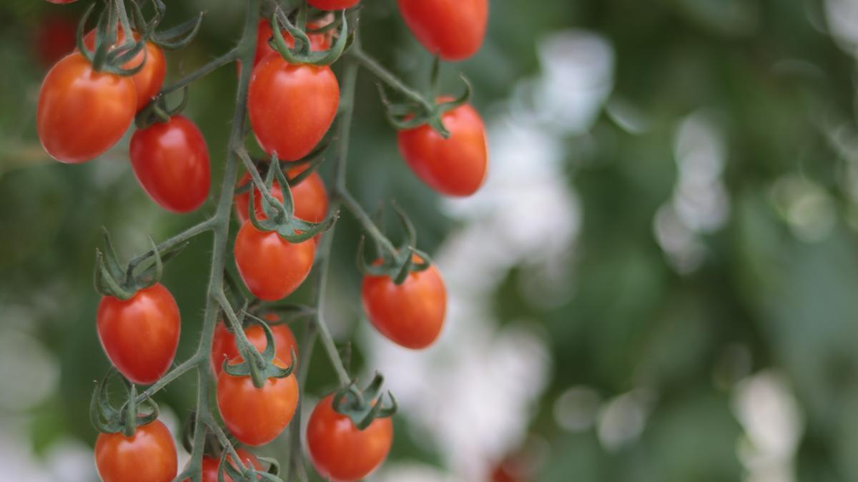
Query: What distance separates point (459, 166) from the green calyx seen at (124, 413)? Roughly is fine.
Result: 19 centimeters
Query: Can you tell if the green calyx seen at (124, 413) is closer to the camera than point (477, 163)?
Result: Yep
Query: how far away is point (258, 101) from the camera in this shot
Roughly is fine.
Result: 52 centimeters
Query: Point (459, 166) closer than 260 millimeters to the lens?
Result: Nope
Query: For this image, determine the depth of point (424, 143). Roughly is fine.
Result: 62 centimeters
